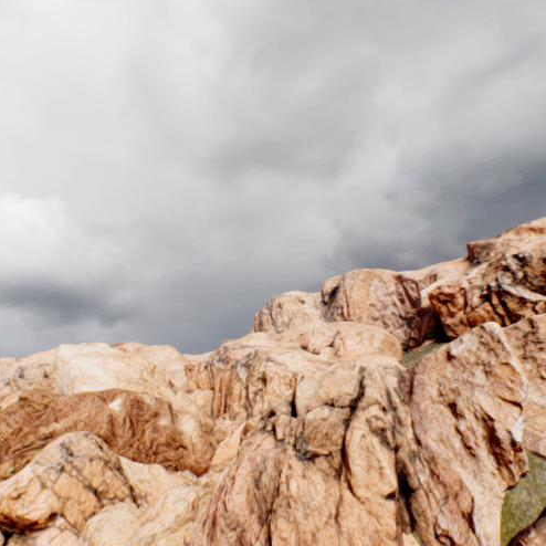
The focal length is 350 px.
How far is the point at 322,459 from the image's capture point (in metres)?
16.7

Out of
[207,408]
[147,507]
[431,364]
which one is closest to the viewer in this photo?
[431,364]

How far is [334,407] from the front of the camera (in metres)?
17.0

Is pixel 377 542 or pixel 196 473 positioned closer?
pixel 377 542

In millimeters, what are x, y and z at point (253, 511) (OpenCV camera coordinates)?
(-875, 11059, 16390)

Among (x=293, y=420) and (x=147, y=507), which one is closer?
(x=293, y=420)

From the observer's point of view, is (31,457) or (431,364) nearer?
(431,364)

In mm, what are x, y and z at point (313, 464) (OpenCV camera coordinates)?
(1930, 9125, 16715)

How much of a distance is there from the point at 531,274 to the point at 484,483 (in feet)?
192

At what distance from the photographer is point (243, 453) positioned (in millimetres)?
19641

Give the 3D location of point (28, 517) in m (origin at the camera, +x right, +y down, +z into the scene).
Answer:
(-18.76, 18.87, 27.61)

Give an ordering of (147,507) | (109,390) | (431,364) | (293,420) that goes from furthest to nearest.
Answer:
(109,390), (147,507), (293,420), (431,364)

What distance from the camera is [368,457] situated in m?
14.5

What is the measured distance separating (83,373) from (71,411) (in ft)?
40.8

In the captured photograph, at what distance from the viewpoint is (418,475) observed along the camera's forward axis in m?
15.0

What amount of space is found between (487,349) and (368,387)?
5567 millimetres

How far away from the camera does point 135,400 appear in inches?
1624

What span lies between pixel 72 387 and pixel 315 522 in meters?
45.8

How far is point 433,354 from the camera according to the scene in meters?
17.1

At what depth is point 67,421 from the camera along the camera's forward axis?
36752 millimetres

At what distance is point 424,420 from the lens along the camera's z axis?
625 inches

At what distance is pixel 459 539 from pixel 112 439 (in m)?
35.0

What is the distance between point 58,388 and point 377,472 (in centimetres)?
5459
